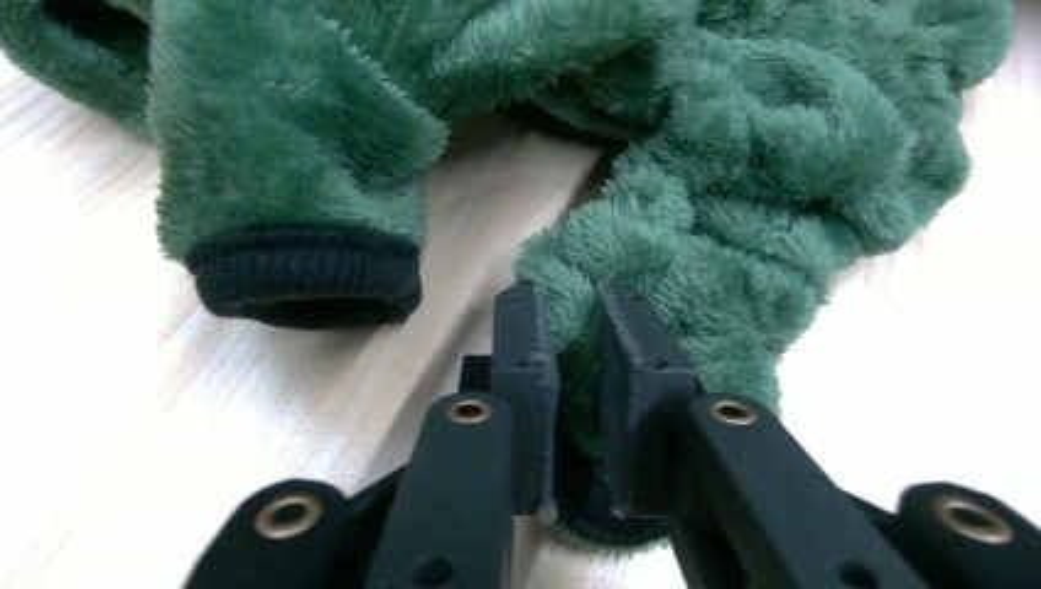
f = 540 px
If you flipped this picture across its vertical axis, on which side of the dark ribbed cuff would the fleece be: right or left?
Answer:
Left
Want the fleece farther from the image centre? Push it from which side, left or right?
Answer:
Left
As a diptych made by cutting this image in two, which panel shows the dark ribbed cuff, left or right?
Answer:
Left
